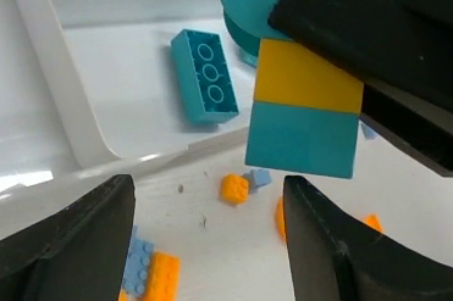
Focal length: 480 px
(1) What depth does the camera see the yellow brick near (294, 77) at?
A: 0.081 meters
B: 0.251 meters
C: 0.142 meters
Solution: C
(2) how far r the fingers from the light blue brick near (197, 50)
A: 0.093 meters
B: 0.136 meters
C: 0.064 meters
D: 0.197 meters
Solution: D
(3) Does the yellow brick near (294, 77) lie left or right of the jaws?
A: right
B: left
Solution: A
